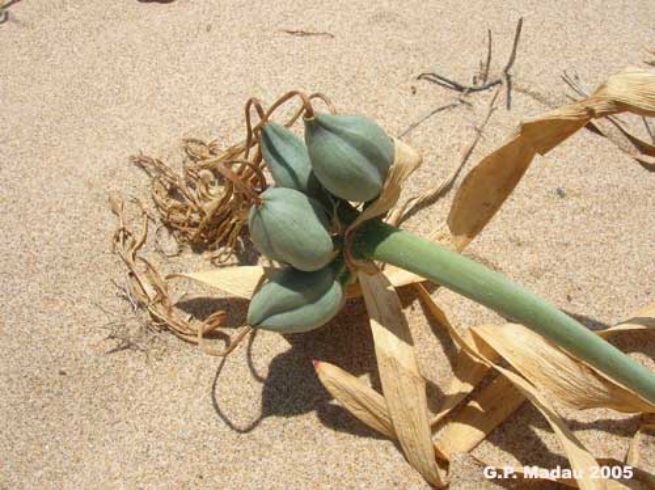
Who's closer to the camera, the dark twig at (485, 71) or the green seed pod at (298, 300)? the green seed pod
Say the depth of the spot at pixel (36, 277). (Unit: meters) 0.368 meters
Identify the one closer to the camera: the spot at pixel (413, 58) or the spot at pixel (271, 144). the spot at pixel (271, 144)
Can you estimate how far the dark twig at (485, 71) is from the green seed pod at (298, 300)? (Unit: meters) 0.170 meters
What's the camera depth reading for the spot at pixel (233, 371)? (Unit: meters) 0.343 meters
How far do you reckon the spot at pixel (233, 371) is from the spot at pixel (413, 58)? (Unit: meters) 0.168 meters
how far is the spot at pixel (36, 277) from the spot at pixel (271, 144) in real life
(Unit: meters) 0.113 meters
